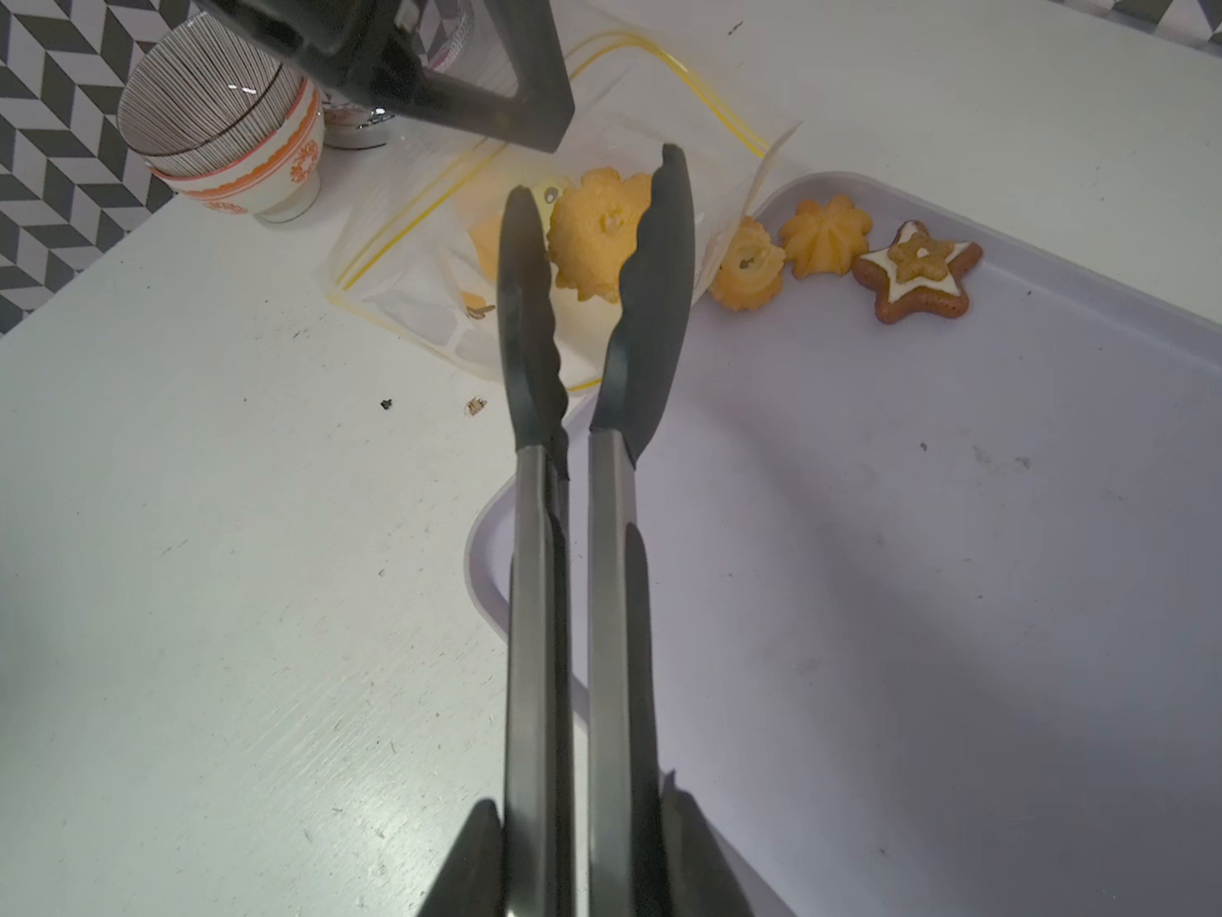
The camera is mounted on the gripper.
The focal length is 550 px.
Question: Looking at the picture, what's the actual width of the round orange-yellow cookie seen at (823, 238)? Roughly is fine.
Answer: Approximately 4 cm.

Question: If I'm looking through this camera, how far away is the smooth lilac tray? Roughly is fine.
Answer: It's about 22 cm away.

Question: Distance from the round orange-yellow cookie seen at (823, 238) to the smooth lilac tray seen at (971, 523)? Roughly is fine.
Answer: About 14 cm.

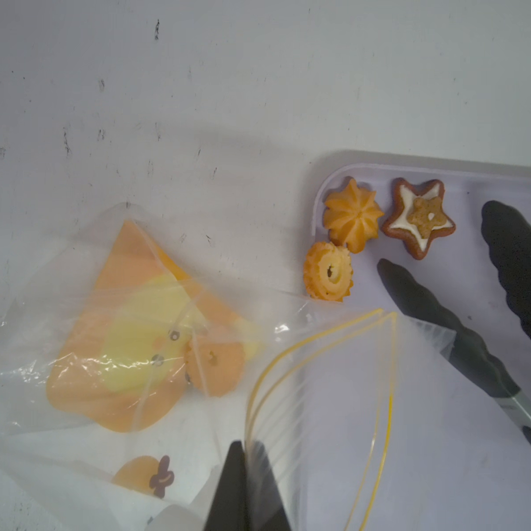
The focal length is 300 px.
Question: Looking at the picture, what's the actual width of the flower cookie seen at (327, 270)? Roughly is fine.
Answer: Approximately 4 cm.

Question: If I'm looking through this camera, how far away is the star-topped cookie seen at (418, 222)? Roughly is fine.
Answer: It's about 21 cm away.

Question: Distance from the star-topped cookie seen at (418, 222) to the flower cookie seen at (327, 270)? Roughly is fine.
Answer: About 7 cm.

